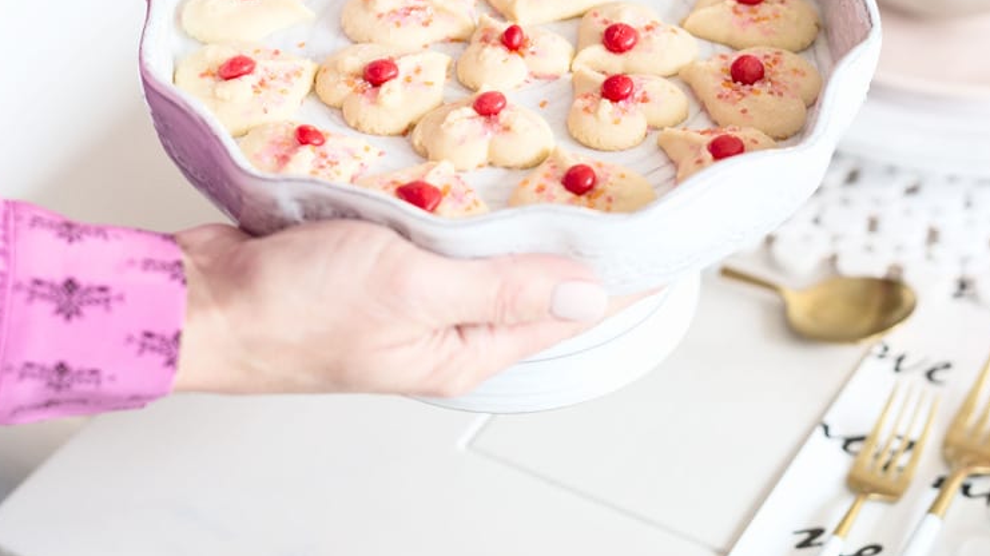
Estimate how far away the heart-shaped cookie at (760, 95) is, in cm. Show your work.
Edges: (682, 73), (814, 106)
Actual size ≈ 6.5 cm
Size in the image = √((814 − 682)² + (106 − 73)²) = 136 px
Focal length ≈ 1780 px
Depth = focal length × actual size ÷ size in the image = 1780 × 6.5 ÷ 136 = 85.1 cm
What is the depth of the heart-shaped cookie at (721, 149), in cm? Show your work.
Edges: (675, 177), (774, 142)
Actual size ≈ 4.8 cm
Size in the image = √((774 − 675)² + (177 − 142)²) = 105 px
Depth = focal length × actual size ÷ size in the image = 1780 × 4.8 ÷ 105 = 81.4 cm
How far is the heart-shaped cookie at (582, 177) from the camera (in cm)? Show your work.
Edges: (514, 188), (653, 199)
Actual size ≈ 6.2 cm
Size in the image = √((653 − 514)² + (199 − 188)²) = 139 px
Depth = focal length × actual size ÷ size in the image = 1780 × 6.2 ÷ 139 = 79.4 cm
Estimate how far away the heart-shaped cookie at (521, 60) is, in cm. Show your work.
Edges: (458, 58), (572, 57)
Actual size ≈ 5.7 cm
Size in the image = √((572 − 458)² + (58 − 57)²) = 114 px
Depth = focal length × actual size ÷ size in the image = 1780 × 5.7 ÷ 114 = 89.0 cm
